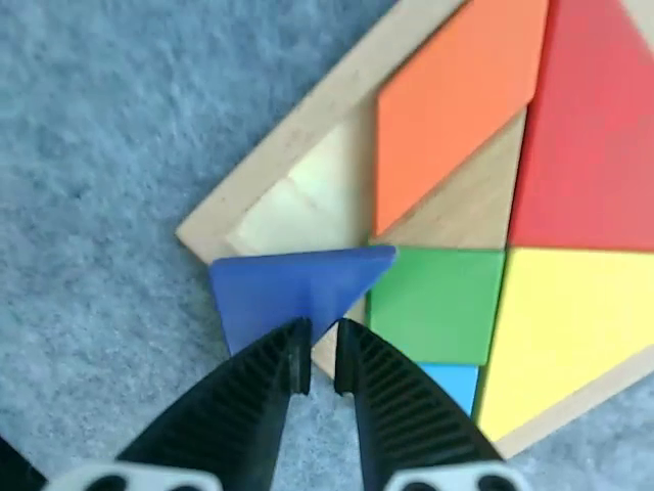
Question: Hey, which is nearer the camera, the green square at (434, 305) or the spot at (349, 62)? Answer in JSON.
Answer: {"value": "spot at (349, 62)"}

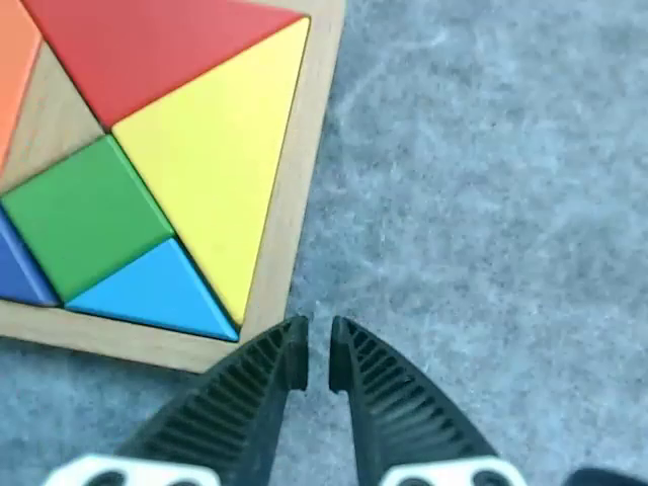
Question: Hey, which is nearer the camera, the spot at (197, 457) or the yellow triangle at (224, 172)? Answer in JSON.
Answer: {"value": "spot at (197, 457)"}

